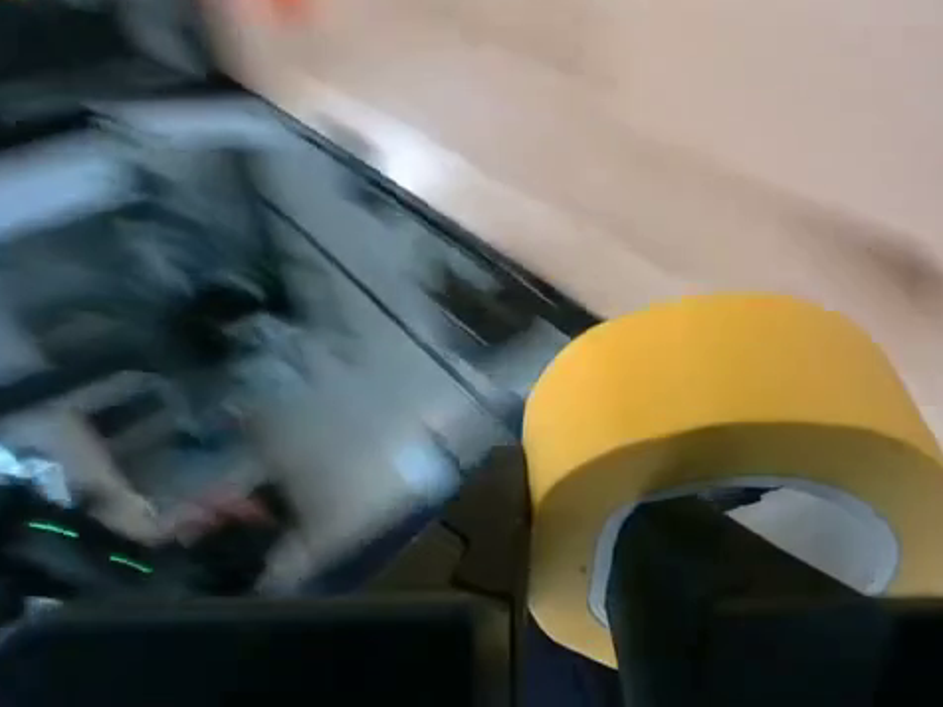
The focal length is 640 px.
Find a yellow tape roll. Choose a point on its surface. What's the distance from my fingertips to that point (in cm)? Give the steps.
Where the fingertips would meet: at (555, 465), depth ≈ 10.9 cm
Yellow tape roll: at (718, 389), depth ≈ 7.6 cm
Ahead = object depth - fingertip depth = 7.6 - 10.9 = -3.3 cm
Right of the fingertips ≈ 1.6 cm
Down from the fingertips ≈ -1.5 cm
Straight-line distance = √(ahead² + right² + down²) = √((-3.3)² + 1.6² + (-1.5)²) = 4.0 cm
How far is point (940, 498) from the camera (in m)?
0.078
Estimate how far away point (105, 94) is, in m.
0.537
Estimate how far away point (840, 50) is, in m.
0.166
